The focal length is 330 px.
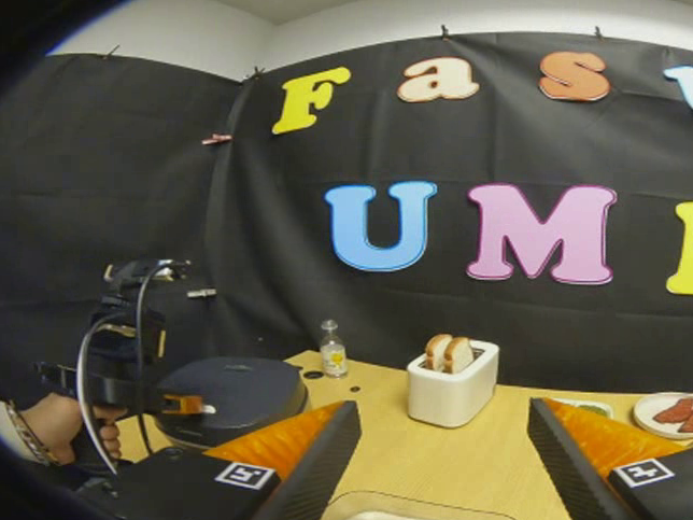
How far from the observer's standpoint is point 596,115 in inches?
19.61

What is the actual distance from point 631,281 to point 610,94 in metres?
0.53

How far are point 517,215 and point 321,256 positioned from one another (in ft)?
1.84

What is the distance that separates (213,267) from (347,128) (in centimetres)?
70.1

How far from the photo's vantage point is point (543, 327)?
2.070 ft

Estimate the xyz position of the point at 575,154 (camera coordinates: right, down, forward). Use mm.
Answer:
(472, -286, 546)

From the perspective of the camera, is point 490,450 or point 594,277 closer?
point 490,450

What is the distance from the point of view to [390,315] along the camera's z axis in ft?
2.81

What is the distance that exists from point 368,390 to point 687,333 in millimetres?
819

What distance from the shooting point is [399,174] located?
788 mm

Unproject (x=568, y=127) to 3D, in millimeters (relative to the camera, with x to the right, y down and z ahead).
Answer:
(460, -364, 543)

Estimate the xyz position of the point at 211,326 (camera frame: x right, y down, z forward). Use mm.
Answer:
(-531, 257, 1119)

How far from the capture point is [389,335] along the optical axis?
0.86 meters

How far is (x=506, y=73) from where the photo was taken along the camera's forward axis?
1.963ft

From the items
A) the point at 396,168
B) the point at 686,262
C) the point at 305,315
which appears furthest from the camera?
the point at 305,315

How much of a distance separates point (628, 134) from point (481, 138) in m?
0.36

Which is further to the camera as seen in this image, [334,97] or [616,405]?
[334,97]

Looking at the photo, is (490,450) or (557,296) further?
(557,296)

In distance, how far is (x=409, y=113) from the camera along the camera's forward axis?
29.68 inches

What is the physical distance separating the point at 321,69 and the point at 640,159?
3.215ft

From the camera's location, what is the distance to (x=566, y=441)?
0.243 feet

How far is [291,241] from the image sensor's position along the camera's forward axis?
0.99 meters

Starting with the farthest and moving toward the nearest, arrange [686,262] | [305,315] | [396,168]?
1. [305,315]
2. [396,168]
3. [686,262]
